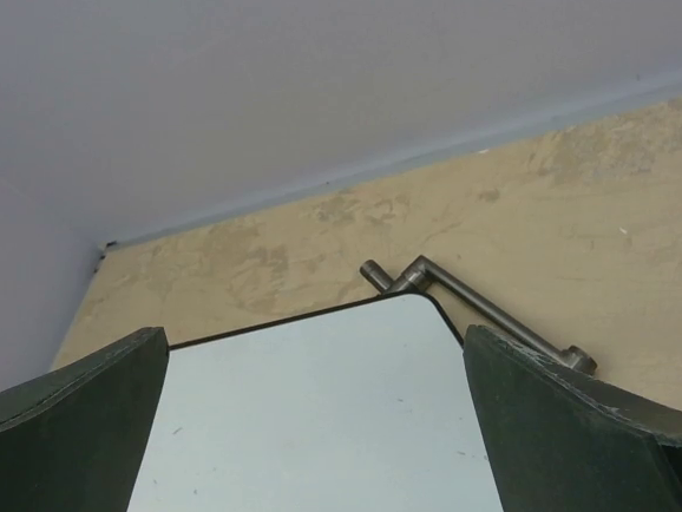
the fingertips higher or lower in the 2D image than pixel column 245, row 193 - lower
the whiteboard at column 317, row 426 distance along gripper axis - 3.0 inches
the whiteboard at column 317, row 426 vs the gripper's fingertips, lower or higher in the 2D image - lower
